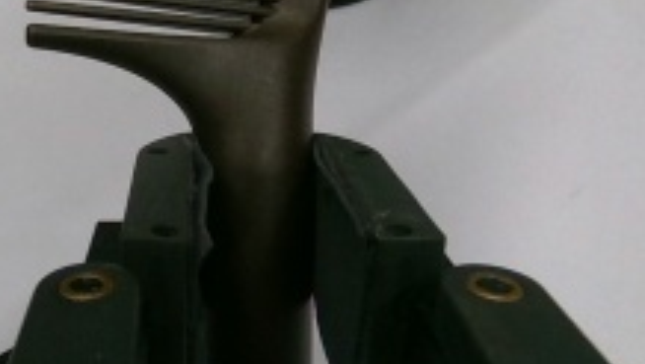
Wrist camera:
Query: Now determine: pixel column 66, row 105 or pixel column 276, row 253, which is farther from the camera?
Result: Probably pixel column 66, row 105.
Query: Give me the depth of the dark comb seen at column 255, row 131.
Result: 0.10 m from the camera.
Query: Need depth of pixel column 474, row 238 from the camera.
Result: It's roughly 0.19 m from the lens.
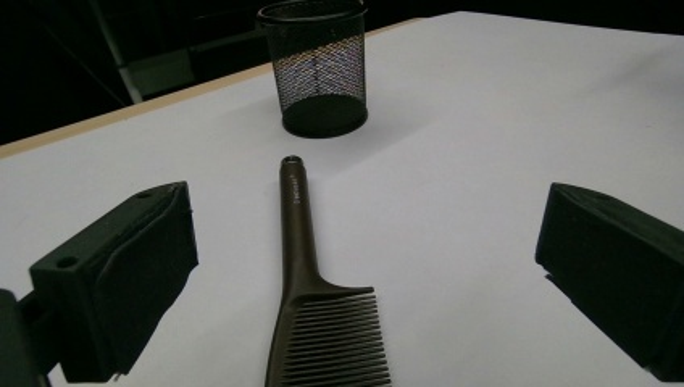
Query: Now determine: the cup seen at column 318, row 68 or the comb seen at column 312, row 282, which is farther from the camera?
Result: Probably the cup.
Query: Give me the depth of pixel column 579, row 99.
Result: 0.33 m from the camera.
Query: Need depth of pixel column 491, row 84 from the camera.
Result: It's roughly 0.38 m from the lens.
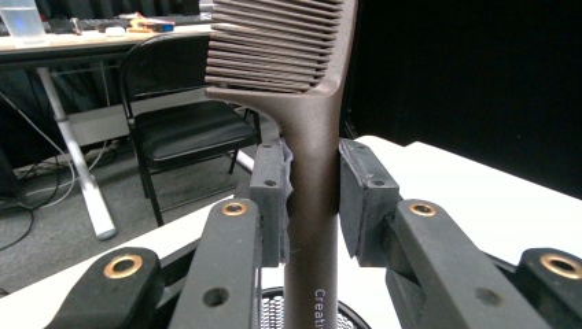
Query: Now determine: pixel column 221, row 148 or the brown wide-toothed comb seen at column 312, row 170, which is farther from the camera?
Result: Probably pixel column 221, row 148.
Query: Give me the depth of pixel column 176, row 118.
Result: 1.15 m from the camera.
Query: Need depth of pixel column 301, row 298 from the camera.
Result: It's roughly 0.11 m from the lens.
